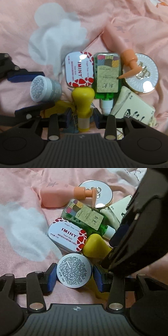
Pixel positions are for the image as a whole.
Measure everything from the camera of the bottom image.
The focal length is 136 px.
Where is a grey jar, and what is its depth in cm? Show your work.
Location: (74, 270)
Opposite edges: (74, 253), (74, 288)
Size in pixels = 288 - 253 = 35 px
Real size ≈ 3.7 cm
Distance from the camera = focal length × real size / size in pixels = 136 × 3.7 / 35 = 14.4 cm
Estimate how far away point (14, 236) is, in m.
0.15
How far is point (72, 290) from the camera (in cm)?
13.1
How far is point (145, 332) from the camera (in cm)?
3.9
